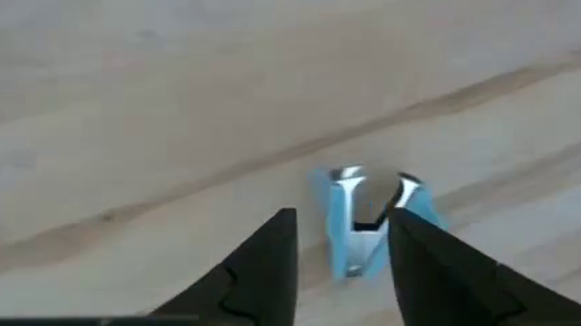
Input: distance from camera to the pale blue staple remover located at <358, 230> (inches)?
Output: 7.5 in
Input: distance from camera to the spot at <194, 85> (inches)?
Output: 7.0 in
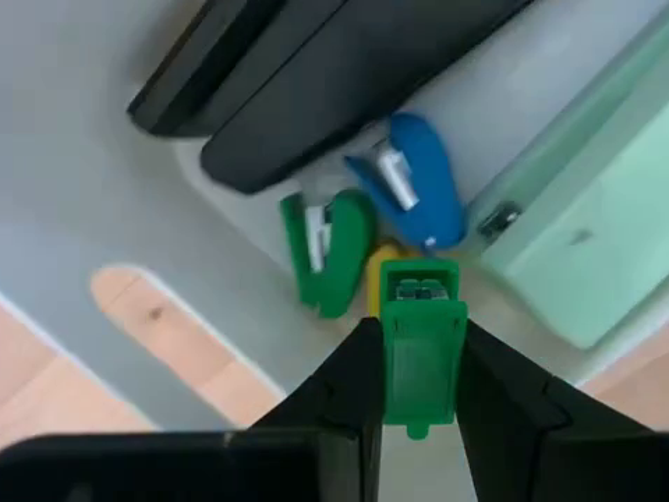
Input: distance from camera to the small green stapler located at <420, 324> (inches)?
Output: 3.5 in
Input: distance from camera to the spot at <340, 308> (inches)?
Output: 5.3 in
